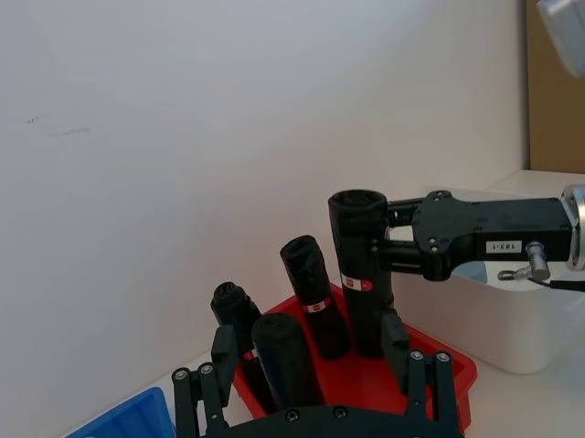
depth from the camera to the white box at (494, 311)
The depth is 336 millimetres.
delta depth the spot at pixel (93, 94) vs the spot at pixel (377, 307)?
Roughly 104 millimetres.
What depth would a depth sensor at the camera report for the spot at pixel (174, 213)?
About 482 millimetres from the camera.
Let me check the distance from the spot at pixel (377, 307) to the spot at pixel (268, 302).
297 millimetres or so.
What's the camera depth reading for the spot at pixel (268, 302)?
The depth is 578 millimetres.
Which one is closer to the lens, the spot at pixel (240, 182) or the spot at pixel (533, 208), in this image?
The spot at pixel (533, 208) is nearer.
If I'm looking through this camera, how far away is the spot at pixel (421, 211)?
271 millimetres, roughly.
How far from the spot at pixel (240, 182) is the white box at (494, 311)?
Approximately 350 millimetres.
